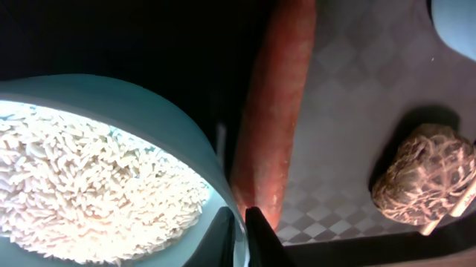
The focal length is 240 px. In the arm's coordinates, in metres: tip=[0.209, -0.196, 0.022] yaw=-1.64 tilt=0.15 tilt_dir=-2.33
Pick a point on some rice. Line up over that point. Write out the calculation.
Rice: pixel (103, 199)
Going straight down, the gripper lands at: (234, 195)
Offset right in the picture ≈ -0.060 m
Offset up in the picture ≈ -0.004 m
Picture right, in the arm's axes = (cos(yaw), sin(yaw)) = (cos(-1.64), sin(-1.64)) = (-0.069, -0.998)
Picture up, in the arm's axes = (-sin(yaw), cos(yaw)) = (0.998, -0.069)
Move = offset right × picture right + offset up × picture up = -0.060 × (-0.069, -0.998) + (-0.004) × (0.998, -0.069) = (0.000, 0.060) m
New position = tip + move = (0.209, -0.196) + (0.000, 0.060) = (0.209, -0.136) m
Length of the move = √(0.000² + 0.060²) = 0.060 m
Lined up before the move (within 0.02 m)? 0.060 ≥ 0.02, so no
